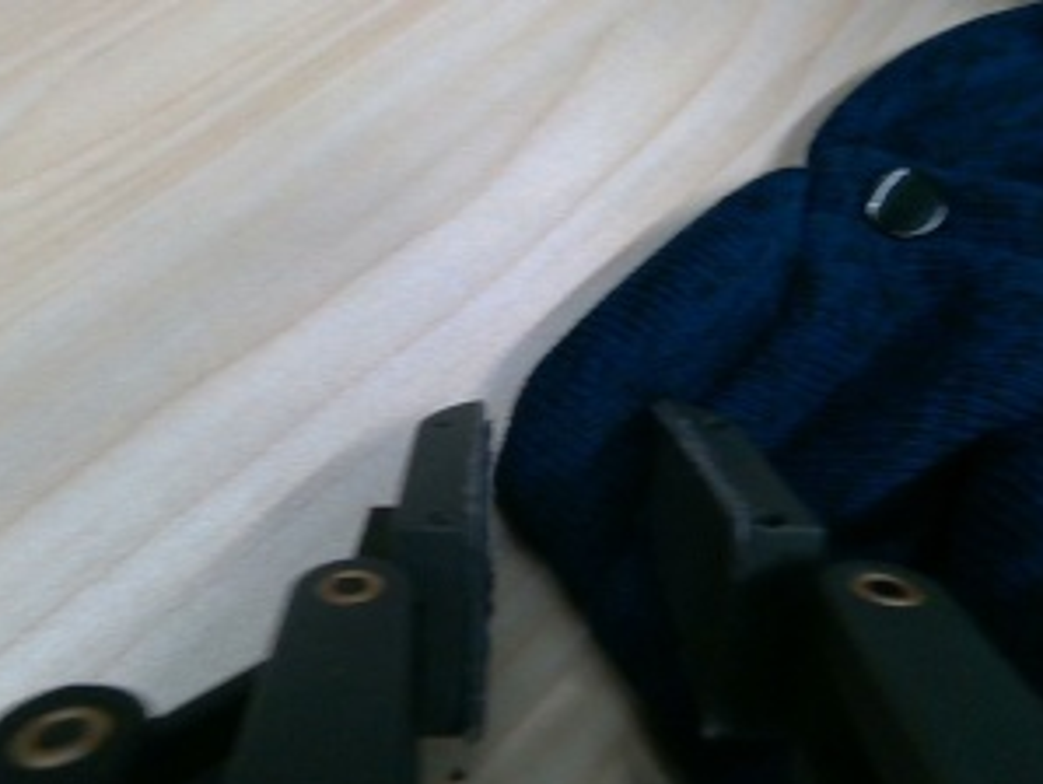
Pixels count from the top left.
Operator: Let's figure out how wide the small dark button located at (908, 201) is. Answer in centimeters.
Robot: ~1.1 cm.
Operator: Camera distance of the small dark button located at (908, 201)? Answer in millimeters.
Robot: ~113 mm.
